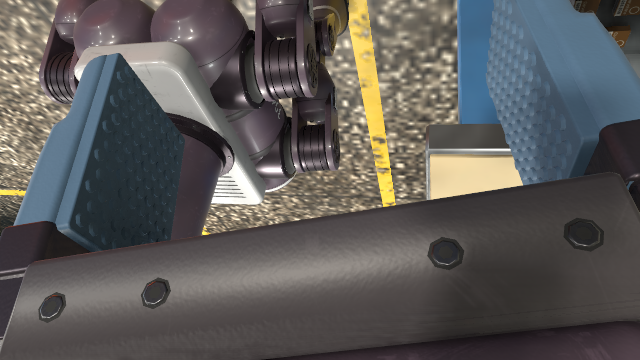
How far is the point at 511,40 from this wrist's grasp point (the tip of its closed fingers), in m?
0.05

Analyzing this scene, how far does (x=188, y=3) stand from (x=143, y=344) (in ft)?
2.32

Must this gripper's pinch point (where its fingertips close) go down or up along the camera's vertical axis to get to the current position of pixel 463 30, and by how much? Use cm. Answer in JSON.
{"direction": "up", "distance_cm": 12.6}

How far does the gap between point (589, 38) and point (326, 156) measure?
811 mm

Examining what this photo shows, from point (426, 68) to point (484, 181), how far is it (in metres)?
1.04

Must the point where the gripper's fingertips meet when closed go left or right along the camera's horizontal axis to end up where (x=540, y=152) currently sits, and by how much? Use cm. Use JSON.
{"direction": "right", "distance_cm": 4.8}

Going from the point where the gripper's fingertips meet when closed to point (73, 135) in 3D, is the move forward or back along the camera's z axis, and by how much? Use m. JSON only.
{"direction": "back", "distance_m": 0.024}

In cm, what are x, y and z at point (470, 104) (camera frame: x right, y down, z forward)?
(14.1, -7.1, 43.0)

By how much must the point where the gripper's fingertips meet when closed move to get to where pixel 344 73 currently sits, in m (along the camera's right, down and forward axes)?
(0.079, -0.306, 1.326)

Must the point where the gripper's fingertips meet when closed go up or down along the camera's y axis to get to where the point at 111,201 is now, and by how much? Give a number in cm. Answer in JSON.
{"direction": "down", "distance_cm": 3.6}

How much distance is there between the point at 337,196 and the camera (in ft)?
7.08

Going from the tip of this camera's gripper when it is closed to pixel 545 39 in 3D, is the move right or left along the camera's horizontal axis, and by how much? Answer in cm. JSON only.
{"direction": "right", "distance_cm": 4.6}

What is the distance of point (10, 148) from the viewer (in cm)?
222.4

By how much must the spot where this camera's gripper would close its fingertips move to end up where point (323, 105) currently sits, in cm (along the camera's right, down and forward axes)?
(0.9, -11.8, 79.1)

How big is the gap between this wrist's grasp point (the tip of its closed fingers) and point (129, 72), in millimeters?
49

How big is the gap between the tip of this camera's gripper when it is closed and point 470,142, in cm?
29.3

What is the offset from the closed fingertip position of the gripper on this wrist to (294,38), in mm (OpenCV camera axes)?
(-39, -194, 601)

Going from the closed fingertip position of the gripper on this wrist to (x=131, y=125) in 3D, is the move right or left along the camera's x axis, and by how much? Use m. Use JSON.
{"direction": "left", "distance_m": 0.047}

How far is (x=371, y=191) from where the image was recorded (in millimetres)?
2071

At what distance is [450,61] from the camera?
4.421 ft
